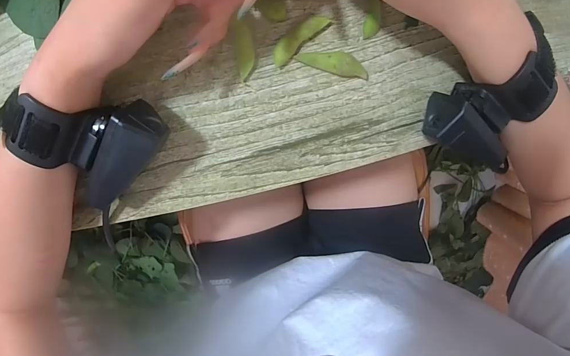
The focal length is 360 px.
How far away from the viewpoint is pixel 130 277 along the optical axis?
888mm

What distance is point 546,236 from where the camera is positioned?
0.755ft

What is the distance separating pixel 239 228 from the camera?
1.483 feet

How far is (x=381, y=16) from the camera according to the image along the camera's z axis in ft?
0.683

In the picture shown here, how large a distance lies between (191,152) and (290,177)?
6.8 cm

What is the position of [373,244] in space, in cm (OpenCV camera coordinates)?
(14.0, 10.7, 54.3)

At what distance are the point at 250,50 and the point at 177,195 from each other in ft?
0.355

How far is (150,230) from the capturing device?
0.827m

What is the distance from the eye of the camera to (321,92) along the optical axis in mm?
221

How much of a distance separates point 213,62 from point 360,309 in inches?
8.94

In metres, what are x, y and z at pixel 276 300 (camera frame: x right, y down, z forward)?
(-0.006, 0.126, 0.346)

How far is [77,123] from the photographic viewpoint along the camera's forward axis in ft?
0.551

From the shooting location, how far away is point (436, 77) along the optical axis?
0.224 metres

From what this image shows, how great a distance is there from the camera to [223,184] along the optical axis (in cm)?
23.4

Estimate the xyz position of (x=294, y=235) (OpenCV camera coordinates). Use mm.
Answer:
(14, 81, 499)

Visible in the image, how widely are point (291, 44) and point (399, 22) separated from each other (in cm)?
7.6
